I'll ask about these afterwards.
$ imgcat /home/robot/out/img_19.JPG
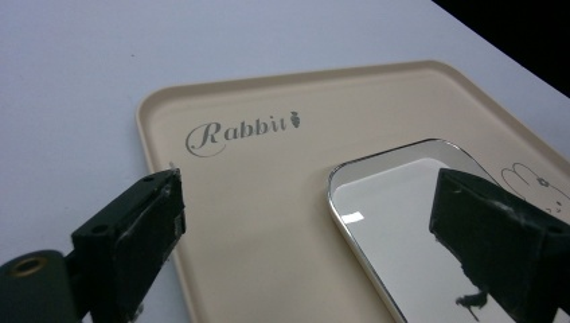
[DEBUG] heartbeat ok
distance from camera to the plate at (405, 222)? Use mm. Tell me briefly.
Around 218 millimetres.

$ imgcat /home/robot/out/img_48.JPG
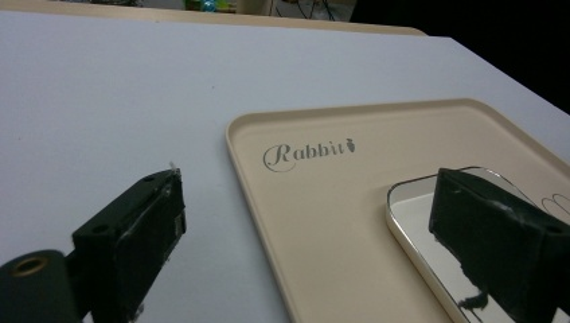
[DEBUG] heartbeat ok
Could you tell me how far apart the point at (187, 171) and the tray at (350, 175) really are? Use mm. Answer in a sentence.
They're about 141 millimetres apart.

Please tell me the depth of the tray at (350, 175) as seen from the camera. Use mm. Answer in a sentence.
It's 267 millimetres away.

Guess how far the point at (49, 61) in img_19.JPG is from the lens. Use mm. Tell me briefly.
Around 235 millimetres.

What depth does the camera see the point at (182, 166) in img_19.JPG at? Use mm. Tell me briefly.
Somewhere near 203 millimetres.

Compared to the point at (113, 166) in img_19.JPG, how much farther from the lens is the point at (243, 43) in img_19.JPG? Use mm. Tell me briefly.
124 millimetres, approximately.

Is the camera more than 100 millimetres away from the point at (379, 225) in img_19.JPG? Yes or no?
yes

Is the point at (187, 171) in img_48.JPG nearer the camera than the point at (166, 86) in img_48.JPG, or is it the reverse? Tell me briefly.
the point at (187, 171) in img_48.JPG

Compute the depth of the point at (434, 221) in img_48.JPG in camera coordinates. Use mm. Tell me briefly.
94 millimetres or so.

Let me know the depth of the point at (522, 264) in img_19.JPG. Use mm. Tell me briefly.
65 millimetres or so.

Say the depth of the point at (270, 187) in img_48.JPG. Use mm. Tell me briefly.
Roughly 237 millimetres from the viewpoint.

